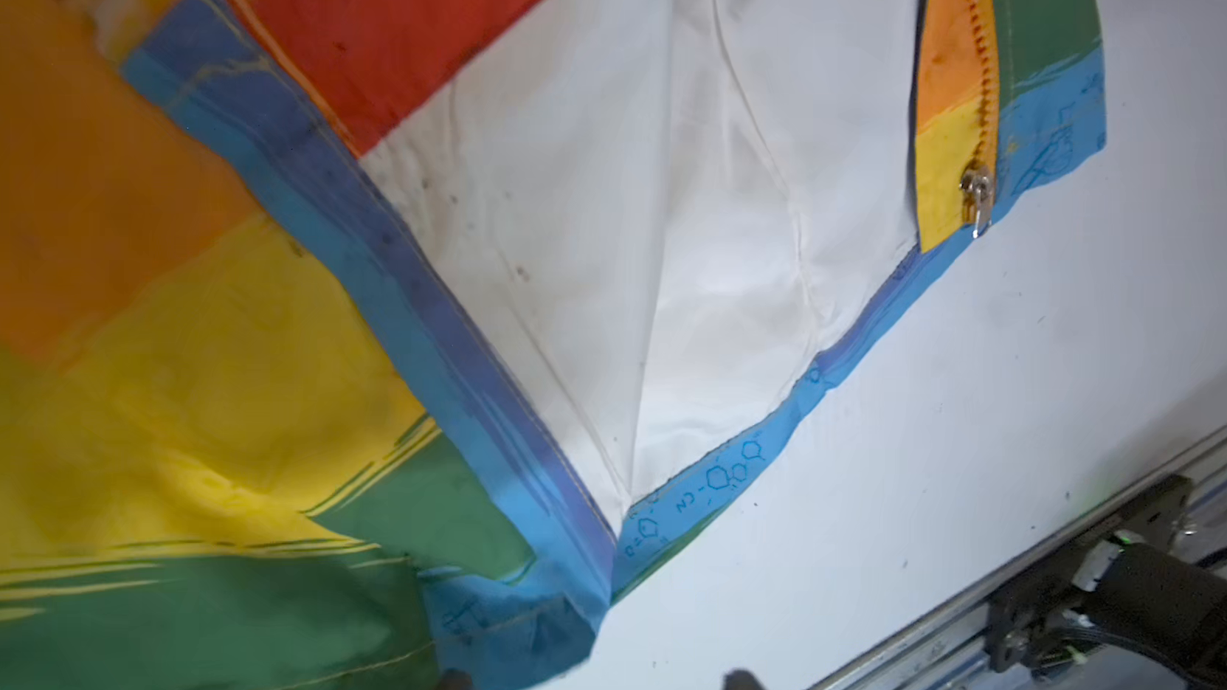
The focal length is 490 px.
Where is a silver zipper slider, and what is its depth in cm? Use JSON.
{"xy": [977, 184], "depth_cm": 19.8}
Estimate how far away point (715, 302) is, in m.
0.155
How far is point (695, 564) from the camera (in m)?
0.225
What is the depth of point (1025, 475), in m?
0.301
